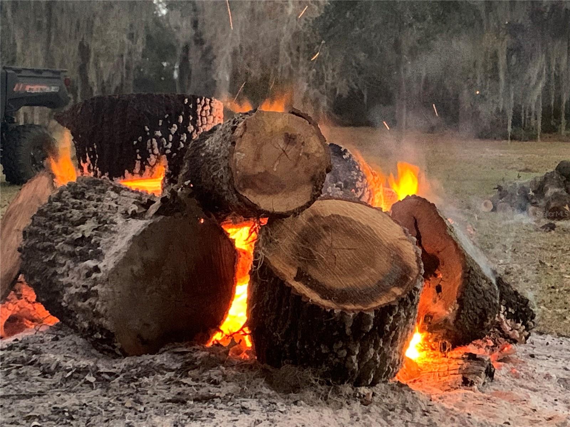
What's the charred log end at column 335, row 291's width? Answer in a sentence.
In reality, the charred log end at column 335, row 291 is 0.5 m wide.

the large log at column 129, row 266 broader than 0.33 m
Yes

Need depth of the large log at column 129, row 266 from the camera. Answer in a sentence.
The depth of the large log at column 129, row 266 is 2.2 m.

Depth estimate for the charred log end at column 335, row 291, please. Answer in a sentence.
The distance between the lens and the charred log end at column 335, row 291 is 2.1 m.

